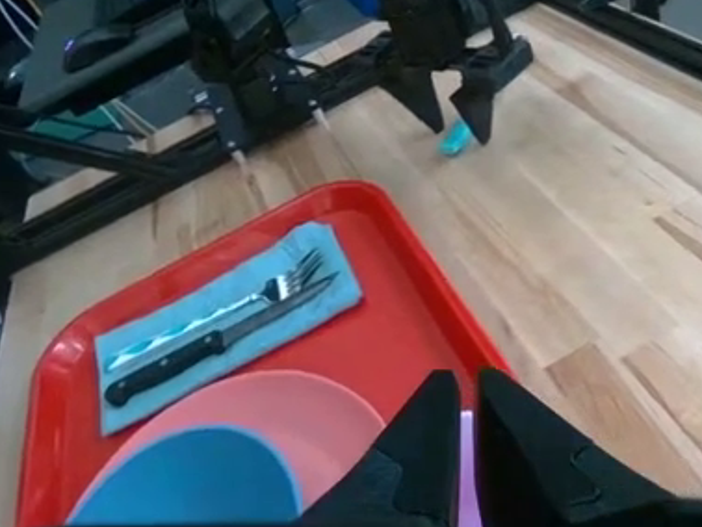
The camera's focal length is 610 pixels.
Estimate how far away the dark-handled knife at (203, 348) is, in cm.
50.1
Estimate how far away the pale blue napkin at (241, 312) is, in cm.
51.4
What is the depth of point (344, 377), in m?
0.445
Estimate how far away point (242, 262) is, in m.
0.577
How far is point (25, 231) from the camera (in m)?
0.732
